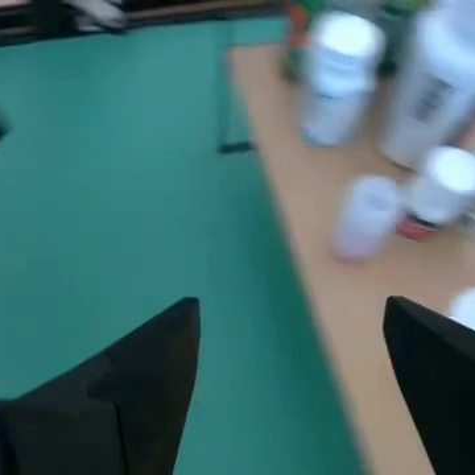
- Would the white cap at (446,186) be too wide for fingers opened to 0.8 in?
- Yes
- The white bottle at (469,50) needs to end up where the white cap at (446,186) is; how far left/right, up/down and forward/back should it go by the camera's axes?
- Left by 0.4 in, then down by 3.0 in, then forward by 0.3 in
